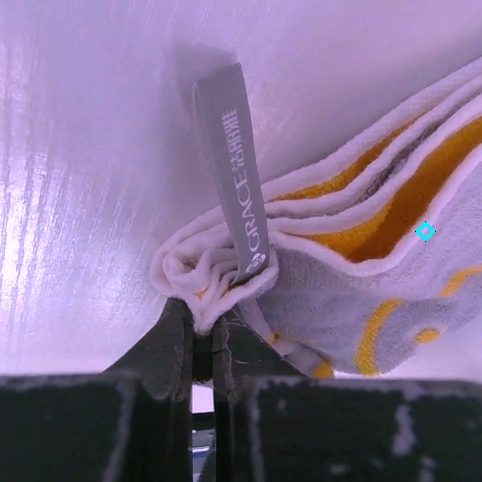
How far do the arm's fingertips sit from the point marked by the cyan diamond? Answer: 2.9 in
